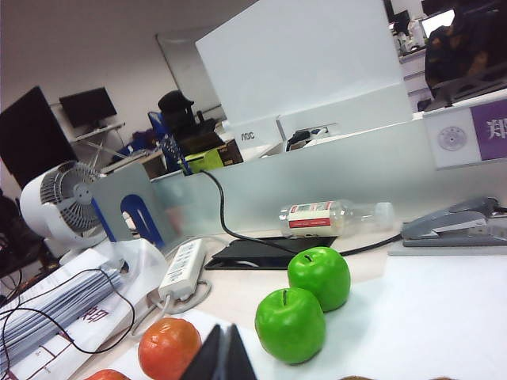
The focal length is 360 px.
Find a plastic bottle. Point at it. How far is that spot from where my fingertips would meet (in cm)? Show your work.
Where the fingertips would meet: pixel (224, 328), depth ≈ 9.6 cm
Plastic bottle: pixel (331, 218), depth ≈ 62.3 cm
Ahead = object depth - fingertip depth = 62.3 - 9.6 = 52.7 cm
Right of the fingertips ≈ 13.6 cm
Down from the fingertips ≈ 1.4 cm
Straight-line distance = sqrt(ahead^2 + right^2 + down^2) = sqrt(52.7^2 + 13.6^2 + 1.4^2) = 54.4 cm
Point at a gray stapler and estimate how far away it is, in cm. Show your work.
Pixel: (474, 222)
Opposite edges: (453, 206), (454, 245)
Size in pixels = sqrt((454 - 453)^2 + (245 - 206)^2) = 39 px
Physical size ≈ 5.4 cm
Depth = focal length * physical size / size in pixels = 360 * 5.4 / 39 = 49.8 cm
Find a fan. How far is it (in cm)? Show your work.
Pixel: (57, 207)
Opposite edges: (56, 166), (66, 249)
Size in pixels = sqrt((66 - 56)^2 + (249 - 166)^2) = 84 px
Physical size ≈ 23.1 cm
Depth = focal length * physical size / size in pixels = 360 * 23.1 / 84 = 99.0 cm
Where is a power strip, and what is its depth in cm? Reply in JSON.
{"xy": [178, 284], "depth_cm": 63.3}
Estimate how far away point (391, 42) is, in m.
0.626
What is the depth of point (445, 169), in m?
0.543
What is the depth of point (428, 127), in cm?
52.5
